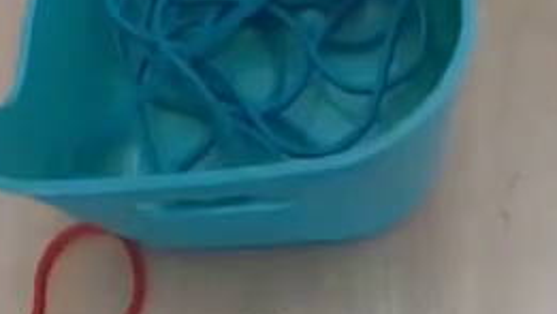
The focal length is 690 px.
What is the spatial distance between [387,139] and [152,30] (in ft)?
0.33

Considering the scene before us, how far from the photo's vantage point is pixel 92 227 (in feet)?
0.62

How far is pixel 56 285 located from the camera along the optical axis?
0.18 metres

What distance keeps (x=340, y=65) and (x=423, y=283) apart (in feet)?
0.21

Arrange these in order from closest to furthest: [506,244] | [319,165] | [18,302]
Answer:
[319,165] → [506,244] → [18,302]

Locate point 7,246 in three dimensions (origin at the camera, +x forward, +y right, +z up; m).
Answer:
(0.193, -0.073, -0.025)

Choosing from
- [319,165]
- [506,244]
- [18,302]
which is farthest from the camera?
[18,302]

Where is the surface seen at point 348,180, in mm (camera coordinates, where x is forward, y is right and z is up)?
(122, 13, -4)

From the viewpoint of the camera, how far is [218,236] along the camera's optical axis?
154 mm

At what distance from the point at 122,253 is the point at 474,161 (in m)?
0.09

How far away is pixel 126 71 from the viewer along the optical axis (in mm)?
199

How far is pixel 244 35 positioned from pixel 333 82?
0.03 meters

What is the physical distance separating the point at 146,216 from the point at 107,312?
5.1cm

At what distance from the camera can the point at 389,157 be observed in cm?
11.8

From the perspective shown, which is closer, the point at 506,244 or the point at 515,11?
the point at 506,244

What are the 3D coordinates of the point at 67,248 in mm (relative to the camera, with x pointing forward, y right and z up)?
(188, -56, -25)

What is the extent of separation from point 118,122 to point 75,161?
20 mm

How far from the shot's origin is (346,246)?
169mm

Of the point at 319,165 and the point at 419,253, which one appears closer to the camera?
the point at 319,165

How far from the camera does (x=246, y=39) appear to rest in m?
0.20

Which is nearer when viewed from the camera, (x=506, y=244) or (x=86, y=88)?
(x=506, y=244)

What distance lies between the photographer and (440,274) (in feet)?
0.53

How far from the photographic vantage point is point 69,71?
0.595 ft
